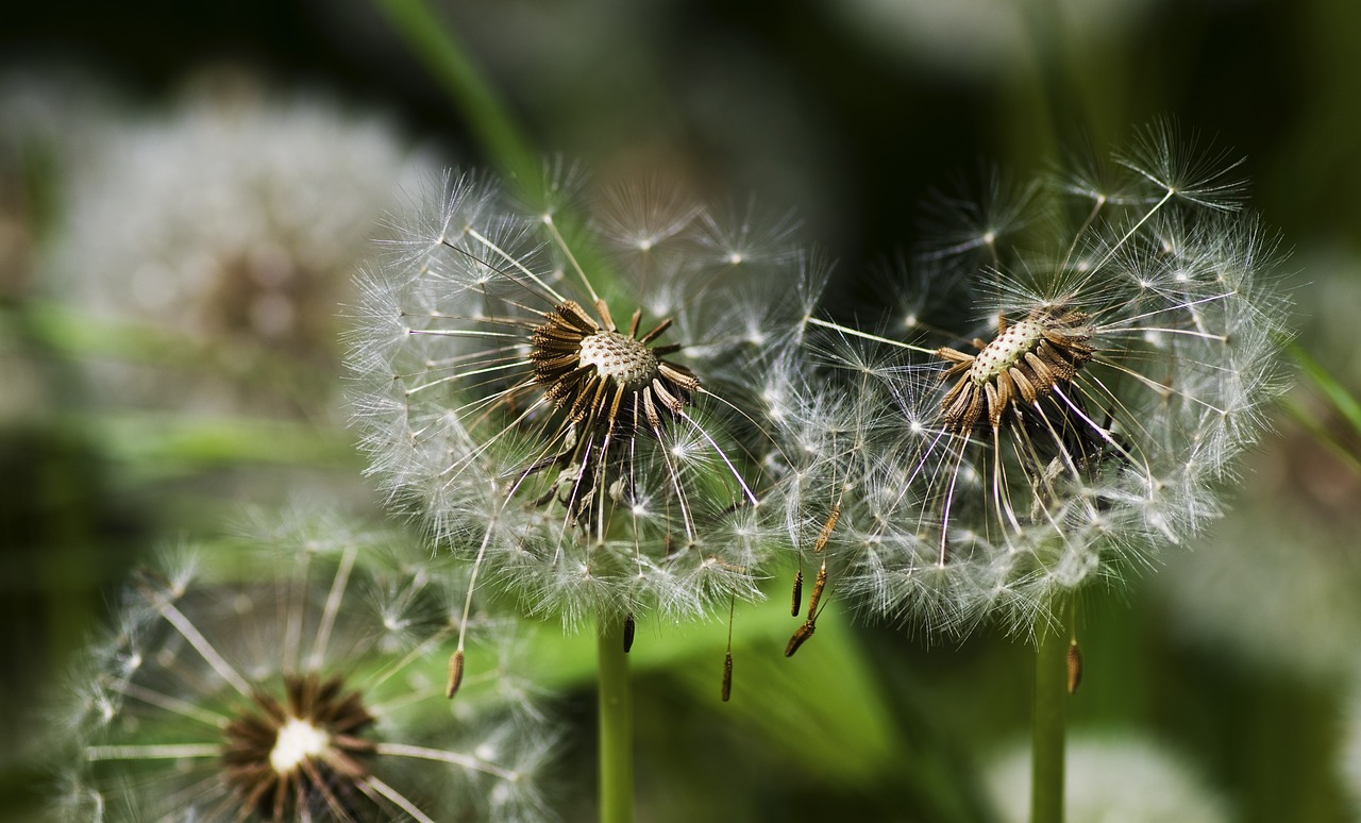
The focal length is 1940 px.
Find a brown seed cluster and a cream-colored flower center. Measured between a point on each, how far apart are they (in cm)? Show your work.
Brown seed cluster: pixel (607, 370), depth ~ 17.9 cm
Cream-colored flower center: pixel (620, 358), depth ~ 17.9 cm
Difference in the image plane ~ 0.2 cm
Depth difference = 17.9 - 17.9 = 0.0 cm
Total distance = sqrt(difference in the image plane**2 + depth difference**2) = sqrt(0.2**2 + 0.0**2) = 0.2 cm
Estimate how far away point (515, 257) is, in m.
0.205
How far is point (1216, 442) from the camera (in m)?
0.186
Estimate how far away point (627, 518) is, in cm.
18.8
